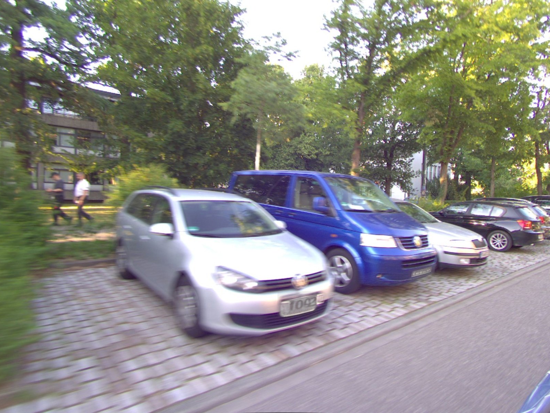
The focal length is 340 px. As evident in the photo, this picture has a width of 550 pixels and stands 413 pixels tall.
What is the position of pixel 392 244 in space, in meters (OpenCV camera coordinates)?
(1.75, 0.54, 5.03)

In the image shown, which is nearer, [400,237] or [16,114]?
[400,237]

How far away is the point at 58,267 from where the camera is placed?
227 inches

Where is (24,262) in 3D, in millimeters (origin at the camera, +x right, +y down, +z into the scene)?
(-3463, 742, 4840)

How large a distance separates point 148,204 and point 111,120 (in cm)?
1700

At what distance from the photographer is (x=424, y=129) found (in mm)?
18157

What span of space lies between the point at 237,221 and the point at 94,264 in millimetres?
3134

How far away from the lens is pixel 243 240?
12.7 feet

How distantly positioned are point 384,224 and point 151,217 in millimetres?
3370

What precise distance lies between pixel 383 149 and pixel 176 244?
22.2 m

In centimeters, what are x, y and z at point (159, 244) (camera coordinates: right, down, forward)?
(-142, 46, 427)

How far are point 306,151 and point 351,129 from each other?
80.9ft

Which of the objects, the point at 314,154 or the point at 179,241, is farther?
the point at 314,154

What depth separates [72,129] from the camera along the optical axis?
37.2m

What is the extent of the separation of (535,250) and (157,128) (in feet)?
55.8

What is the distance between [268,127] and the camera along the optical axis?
948 centimetres

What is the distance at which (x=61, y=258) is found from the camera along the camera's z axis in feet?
20.8

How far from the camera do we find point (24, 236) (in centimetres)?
565

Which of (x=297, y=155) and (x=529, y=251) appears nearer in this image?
(x=529, y=251)

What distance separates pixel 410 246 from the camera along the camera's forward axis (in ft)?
16.3

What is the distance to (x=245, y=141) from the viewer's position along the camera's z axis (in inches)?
669

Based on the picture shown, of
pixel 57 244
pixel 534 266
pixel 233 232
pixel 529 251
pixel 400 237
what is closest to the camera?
pixel 233 232

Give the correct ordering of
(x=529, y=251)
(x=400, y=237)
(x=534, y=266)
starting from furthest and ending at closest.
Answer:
(x=529, y=251) > (x=534, y=266) > (x=400, y=237)
